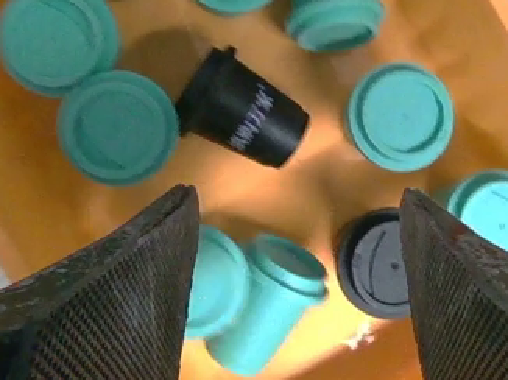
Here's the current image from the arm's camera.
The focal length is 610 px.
Q1. left/right distance from the fingertips to the orange storage basket near (494, 78)
Measure in centimetres.
A1. right: 7.0 centimetres

Q2. Along the approach direction, how far must the gripper still advance to reach the orange storage basket near (494, 78) (centimetres)?
A2. 6.2 centimetres

